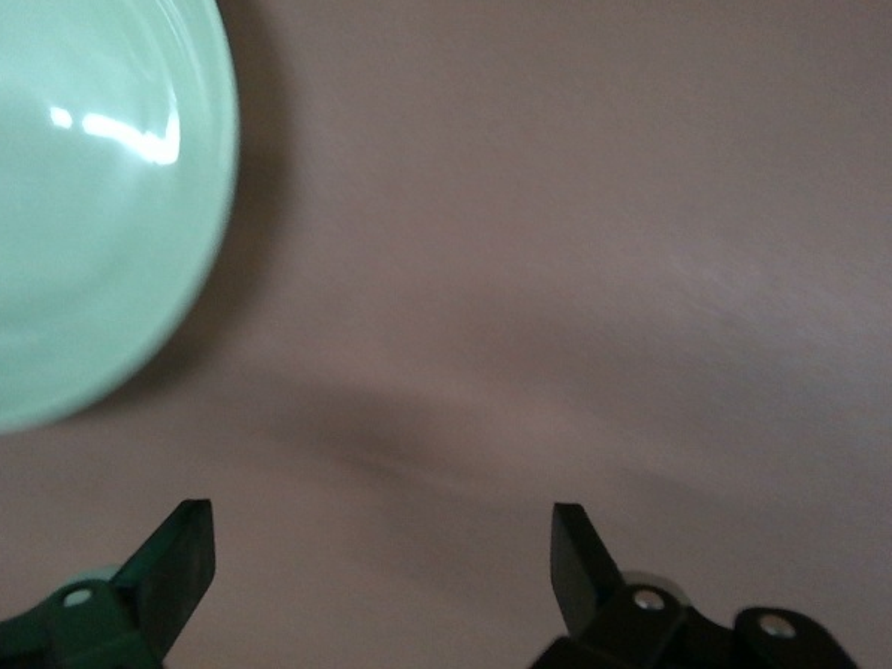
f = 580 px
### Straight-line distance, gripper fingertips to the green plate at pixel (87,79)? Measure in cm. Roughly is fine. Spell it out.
Eighteen centimetres.

